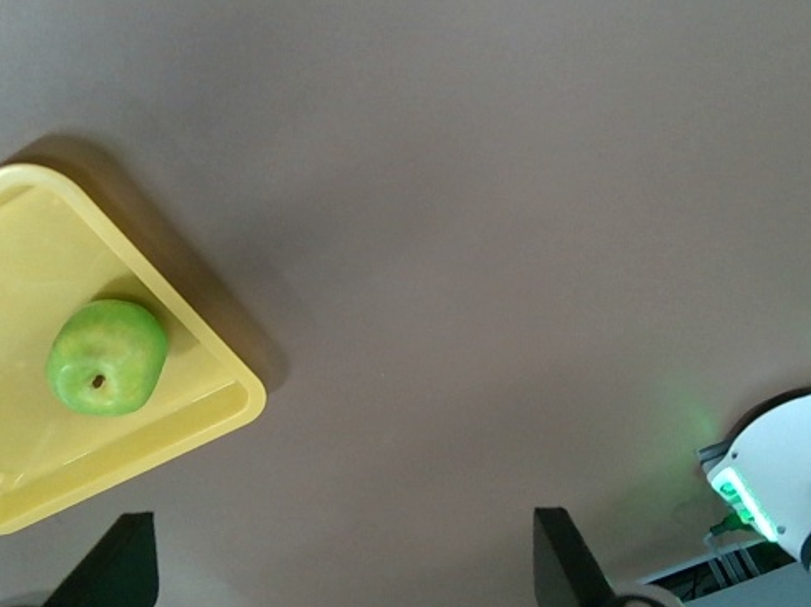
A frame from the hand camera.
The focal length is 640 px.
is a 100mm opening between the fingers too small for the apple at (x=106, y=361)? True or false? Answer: false
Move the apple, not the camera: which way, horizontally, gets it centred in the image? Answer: right
